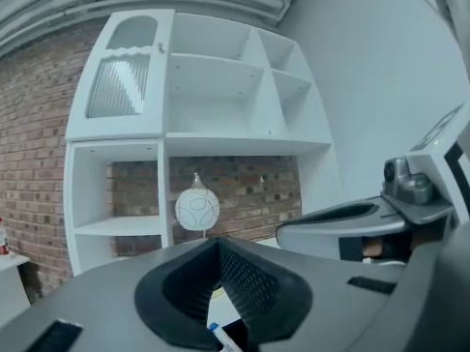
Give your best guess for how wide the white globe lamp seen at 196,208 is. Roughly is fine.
approx. 122 mm
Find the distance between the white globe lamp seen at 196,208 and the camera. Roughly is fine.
approx. 373 mm
